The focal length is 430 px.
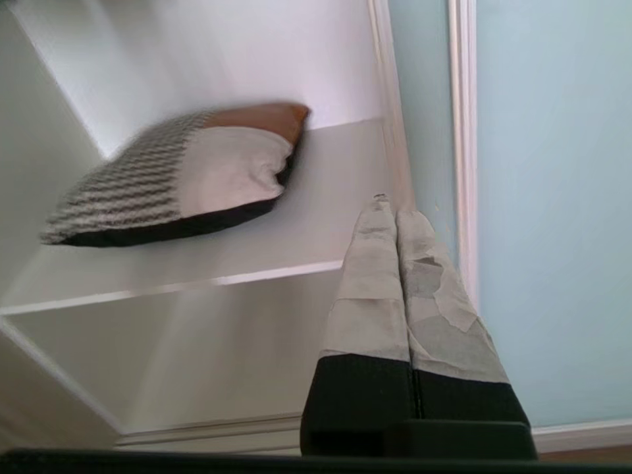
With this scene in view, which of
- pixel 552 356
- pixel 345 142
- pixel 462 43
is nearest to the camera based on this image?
pixel 462 43

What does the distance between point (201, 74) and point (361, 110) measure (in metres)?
0.344

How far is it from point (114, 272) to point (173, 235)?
0.128 metres

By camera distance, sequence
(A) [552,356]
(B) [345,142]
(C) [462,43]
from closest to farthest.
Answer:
1. (C) [462,43]
2. (A) [552,356]
3. (B) [345,142]

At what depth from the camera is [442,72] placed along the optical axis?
38.6 cm

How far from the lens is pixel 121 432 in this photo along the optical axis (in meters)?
0.999

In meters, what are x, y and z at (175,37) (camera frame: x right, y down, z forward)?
(-0.272, -0.391, 0.854)

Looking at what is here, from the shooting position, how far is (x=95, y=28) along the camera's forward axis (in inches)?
33.65

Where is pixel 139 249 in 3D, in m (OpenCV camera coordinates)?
(-0.313, 0.022, 0.791)

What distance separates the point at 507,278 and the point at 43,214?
0.846 meters

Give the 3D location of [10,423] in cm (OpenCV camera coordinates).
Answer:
(-53.8, 33.1, 79.5)

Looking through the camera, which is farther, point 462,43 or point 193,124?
point 193,124

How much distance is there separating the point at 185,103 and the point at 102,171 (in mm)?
262

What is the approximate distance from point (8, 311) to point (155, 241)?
0.264 metres

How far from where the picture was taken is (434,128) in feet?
1.402

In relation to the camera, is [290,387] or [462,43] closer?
[462,43]

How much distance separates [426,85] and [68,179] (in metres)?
0.815

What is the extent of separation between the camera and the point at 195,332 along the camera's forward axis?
1173mm

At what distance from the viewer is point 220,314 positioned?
46.98 inches

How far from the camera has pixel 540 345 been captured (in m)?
0.627

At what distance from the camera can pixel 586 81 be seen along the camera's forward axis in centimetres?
36.8

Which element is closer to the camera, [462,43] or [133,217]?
[462,43]

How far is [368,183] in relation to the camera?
76.2 cm
